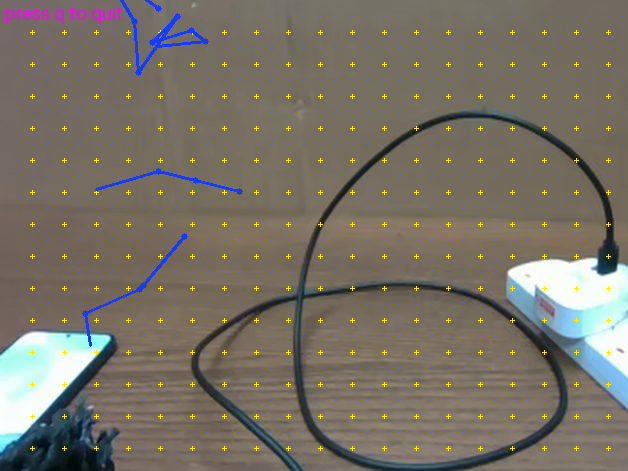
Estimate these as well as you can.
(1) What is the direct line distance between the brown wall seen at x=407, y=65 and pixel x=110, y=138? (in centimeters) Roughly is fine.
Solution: 34 cm
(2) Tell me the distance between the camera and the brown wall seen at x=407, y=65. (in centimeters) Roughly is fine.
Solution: 57 cm
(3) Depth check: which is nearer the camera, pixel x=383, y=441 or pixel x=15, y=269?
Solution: pixel x=383, y=441
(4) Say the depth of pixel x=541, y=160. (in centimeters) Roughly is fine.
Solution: 57 cm
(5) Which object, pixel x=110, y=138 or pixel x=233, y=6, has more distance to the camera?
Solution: pixel x=110, y=138
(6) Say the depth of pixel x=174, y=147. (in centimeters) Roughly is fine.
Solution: 67 cm
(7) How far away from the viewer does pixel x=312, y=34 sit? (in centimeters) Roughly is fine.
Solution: 58 cm
